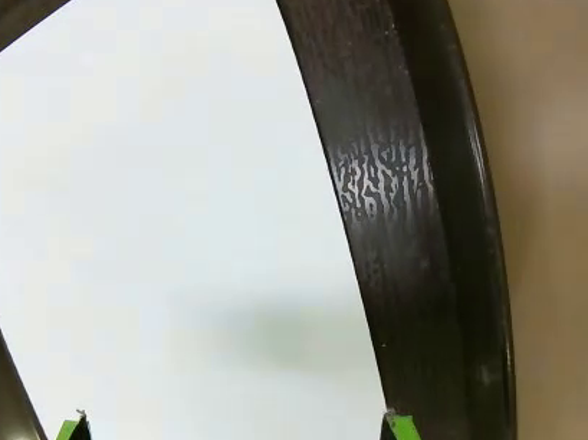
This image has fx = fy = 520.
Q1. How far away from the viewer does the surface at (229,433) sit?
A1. 20.2 cm

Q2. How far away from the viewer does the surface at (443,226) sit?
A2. 15.0 cm

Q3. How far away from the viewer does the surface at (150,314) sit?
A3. 20.4 cm

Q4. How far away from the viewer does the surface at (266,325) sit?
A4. 18.2 cm

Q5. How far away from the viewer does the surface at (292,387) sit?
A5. 18.3 cm

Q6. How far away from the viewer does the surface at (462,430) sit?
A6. 16.1 cm

